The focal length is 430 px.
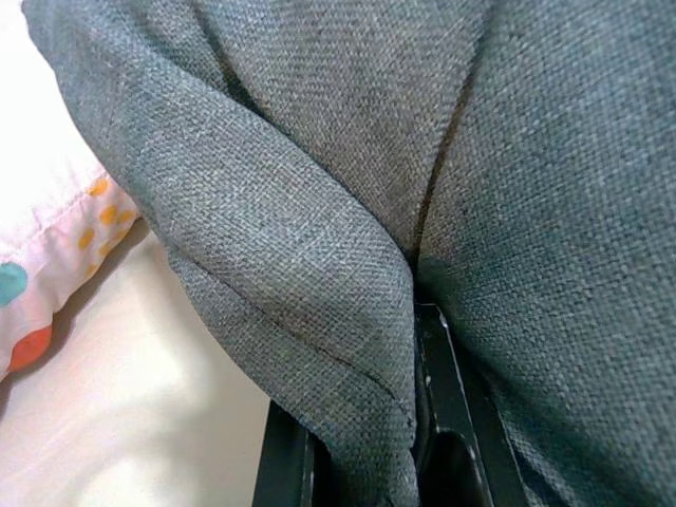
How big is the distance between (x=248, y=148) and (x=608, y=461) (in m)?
0.069

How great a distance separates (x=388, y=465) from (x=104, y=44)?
8.4cm

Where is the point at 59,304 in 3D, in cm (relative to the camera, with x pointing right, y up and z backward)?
(-20.7, -3.8, -31.2)

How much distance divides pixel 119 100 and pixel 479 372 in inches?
3.03

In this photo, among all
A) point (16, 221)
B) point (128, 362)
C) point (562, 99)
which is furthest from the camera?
point (128, 362)

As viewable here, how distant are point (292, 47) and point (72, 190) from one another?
27.1 cm

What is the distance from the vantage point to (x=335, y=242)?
63 millimetres

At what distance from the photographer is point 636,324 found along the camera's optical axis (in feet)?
0.180

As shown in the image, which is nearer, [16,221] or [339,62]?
[339,62]

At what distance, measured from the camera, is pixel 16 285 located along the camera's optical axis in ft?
0.872

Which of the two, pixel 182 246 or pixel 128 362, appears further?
pixel 128 362

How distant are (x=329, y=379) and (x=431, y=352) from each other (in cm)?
2.0

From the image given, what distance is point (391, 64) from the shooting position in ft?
0.199

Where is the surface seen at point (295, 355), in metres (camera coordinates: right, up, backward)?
(-0.007, -0.015, -0.063)

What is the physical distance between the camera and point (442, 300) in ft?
0.254

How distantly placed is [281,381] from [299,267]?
0.017 metres

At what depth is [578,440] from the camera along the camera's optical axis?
0.064m

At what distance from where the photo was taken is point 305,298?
61mm

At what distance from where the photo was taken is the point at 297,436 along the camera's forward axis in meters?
0.061

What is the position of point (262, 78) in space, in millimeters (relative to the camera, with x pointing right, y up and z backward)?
(-13, 28, -69)

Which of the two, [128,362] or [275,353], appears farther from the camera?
[128,362]

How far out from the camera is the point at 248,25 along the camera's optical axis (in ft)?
0.222

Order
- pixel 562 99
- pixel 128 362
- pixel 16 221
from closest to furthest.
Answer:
1. pixel 562 99
2. pixel 16 221
3. pixel 128 362
